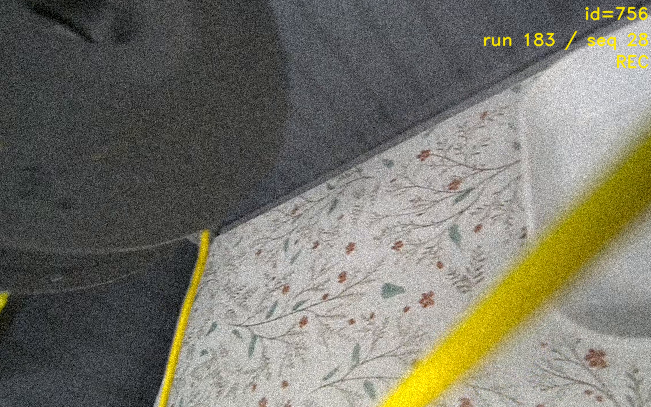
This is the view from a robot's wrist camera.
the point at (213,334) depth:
62 cm
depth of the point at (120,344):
66 cm
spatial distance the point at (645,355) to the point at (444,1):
38 cm
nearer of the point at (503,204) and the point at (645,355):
the point at (645,355)
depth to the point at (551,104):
37 cm
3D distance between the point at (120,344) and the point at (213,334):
19 cm
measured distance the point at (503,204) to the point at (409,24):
24 cm
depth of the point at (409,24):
49 cm
